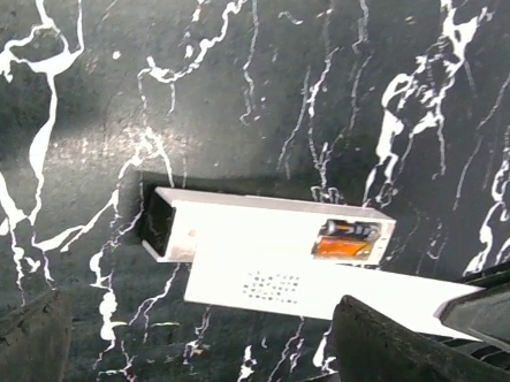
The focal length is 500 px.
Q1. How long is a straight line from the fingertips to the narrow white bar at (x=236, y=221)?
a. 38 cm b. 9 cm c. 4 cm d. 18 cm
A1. b. 9 cm

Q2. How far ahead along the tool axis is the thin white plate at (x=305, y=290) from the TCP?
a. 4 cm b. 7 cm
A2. a. 4 cm

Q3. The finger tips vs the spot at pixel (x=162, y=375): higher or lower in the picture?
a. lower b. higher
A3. b. higher

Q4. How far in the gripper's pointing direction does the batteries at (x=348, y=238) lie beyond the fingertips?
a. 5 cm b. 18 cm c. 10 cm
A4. c. 10 cm

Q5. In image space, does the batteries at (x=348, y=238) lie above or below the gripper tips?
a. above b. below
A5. a. above

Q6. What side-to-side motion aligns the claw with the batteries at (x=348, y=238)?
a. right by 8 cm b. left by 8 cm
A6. a. right by 8 cm

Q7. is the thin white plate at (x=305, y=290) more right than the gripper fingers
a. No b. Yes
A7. b. Yes

